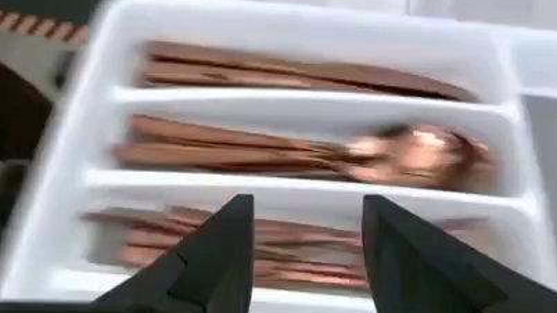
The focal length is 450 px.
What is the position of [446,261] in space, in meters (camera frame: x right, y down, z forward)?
(0.027, 0.016, 0.073)

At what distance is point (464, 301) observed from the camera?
0.063 metres

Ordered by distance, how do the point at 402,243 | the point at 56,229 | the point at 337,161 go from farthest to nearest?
the point at 337,161
the point at 56,229
the point at 402,243

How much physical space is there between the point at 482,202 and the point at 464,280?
197 millimetres

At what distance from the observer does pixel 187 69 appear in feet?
0.984

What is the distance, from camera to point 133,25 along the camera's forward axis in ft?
0.971

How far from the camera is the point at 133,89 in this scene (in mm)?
290

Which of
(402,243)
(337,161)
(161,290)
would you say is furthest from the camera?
(337,161)

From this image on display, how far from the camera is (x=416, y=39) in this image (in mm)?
296

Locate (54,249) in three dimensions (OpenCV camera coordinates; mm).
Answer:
(-120, 50, 239)

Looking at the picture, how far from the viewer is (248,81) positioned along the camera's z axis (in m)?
0.294

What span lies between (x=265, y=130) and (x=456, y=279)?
0.736 feet

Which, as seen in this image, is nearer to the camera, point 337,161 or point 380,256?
point 380,256

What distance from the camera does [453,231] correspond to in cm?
26.0

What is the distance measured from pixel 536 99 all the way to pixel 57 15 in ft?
4.917

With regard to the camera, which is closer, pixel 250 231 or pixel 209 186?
pixel 250 231

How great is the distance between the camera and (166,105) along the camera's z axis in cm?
28.5

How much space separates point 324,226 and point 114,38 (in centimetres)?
17.8

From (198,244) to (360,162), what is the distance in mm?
199

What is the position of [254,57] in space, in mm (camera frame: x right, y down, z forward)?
(-17, -68, 306)

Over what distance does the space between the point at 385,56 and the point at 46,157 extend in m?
0.220

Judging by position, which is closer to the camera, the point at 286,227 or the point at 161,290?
the point at 161,290

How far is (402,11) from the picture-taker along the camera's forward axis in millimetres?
365
